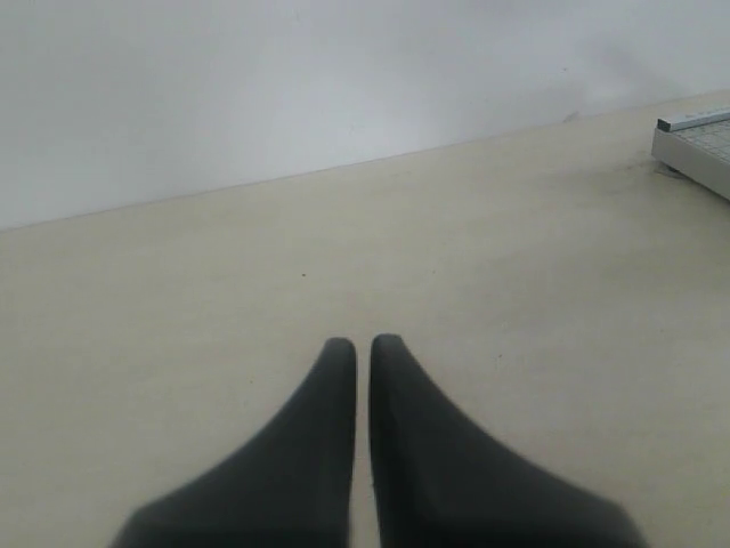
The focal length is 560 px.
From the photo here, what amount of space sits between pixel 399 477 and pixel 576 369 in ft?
1.068

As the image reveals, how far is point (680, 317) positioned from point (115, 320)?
1.430 ft

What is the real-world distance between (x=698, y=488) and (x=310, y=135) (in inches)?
20.46

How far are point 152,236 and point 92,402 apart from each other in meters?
0.244

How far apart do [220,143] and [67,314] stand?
25.9 cm

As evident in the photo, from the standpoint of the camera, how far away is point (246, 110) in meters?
0.642

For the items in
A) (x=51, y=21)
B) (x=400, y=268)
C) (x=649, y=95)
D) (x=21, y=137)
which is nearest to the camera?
(x=400, y=268)

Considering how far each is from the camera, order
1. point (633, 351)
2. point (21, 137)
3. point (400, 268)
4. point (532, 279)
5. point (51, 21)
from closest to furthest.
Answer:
point (633, 351)
point (532, 279)
point (400, 268)
point (51, 21)
point (21, 137)

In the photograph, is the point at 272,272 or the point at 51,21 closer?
the point at 272,272

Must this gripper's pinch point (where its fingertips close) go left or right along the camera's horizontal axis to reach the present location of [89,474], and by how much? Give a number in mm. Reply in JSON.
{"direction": "left", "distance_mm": 166}

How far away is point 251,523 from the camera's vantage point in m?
0.052

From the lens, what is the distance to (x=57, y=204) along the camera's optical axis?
66.4 cm

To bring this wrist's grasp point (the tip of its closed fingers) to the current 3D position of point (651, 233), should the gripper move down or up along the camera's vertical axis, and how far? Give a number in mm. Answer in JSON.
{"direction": "up", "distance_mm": 45}

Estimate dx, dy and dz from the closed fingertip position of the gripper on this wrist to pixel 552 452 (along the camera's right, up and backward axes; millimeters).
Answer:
(102, -80, -190)

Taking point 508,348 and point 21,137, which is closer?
point 508,348

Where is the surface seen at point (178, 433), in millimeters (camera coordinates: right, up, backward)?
(-117, -117, -360)

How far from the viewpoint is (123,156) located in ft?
2.118

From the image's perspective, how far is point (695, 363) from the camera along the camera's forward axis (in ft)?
1.153

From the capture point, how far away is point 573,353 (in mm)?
372

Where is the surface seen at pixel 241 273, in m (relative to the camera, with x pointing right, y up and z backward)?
(-0.112, -0.023, -0.516)

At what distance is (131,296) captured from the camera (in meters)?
0.509

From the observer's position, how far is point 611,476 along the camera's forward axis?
293mm

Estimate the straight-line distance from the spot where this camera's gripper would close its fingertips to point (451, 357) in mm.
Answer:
274

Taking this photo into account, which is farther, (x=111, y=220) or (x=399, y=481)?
(x=111, y=220)

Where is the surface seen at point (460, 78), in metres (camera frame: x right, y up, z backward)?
(0.116, 0.202, -0.669)

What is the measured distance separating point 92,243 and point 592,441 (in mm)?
526

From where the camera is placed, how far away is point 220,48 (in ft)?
1.967
